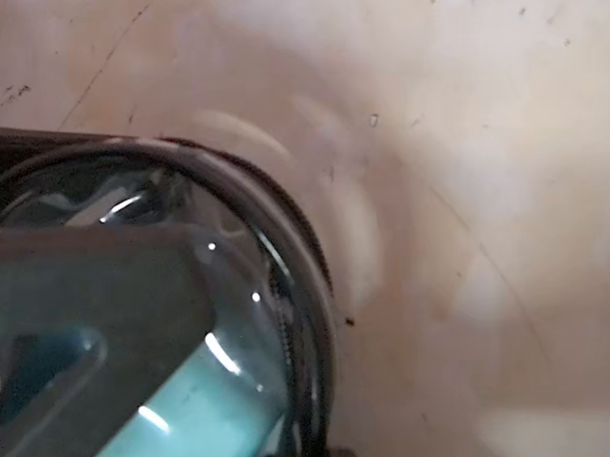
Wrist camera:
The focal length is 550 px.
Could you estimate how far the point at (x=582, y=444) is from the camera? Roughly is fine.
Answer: It's 4 inches away.
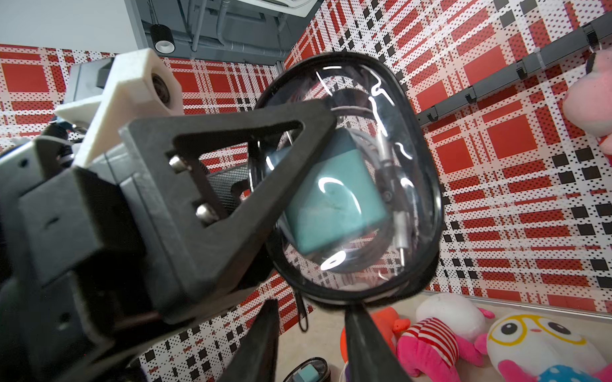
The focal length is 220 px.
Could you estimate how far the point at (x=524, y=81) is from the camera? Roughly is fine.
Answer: It's 17 inches away.
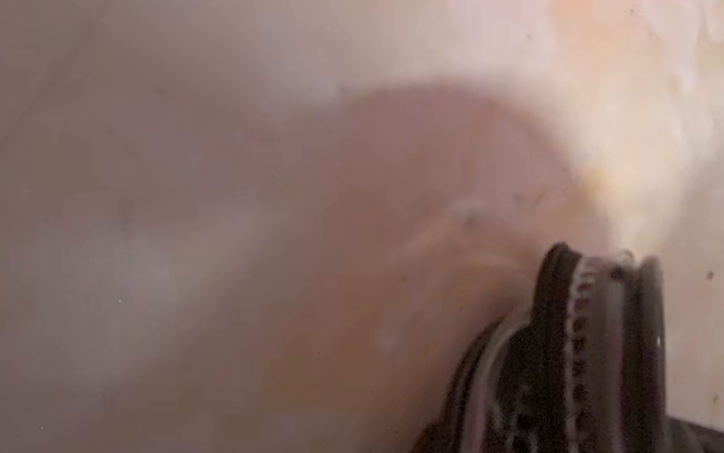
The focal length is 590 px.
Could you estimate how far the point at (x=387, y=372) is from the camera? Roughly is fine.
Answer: It's 4 inches away.
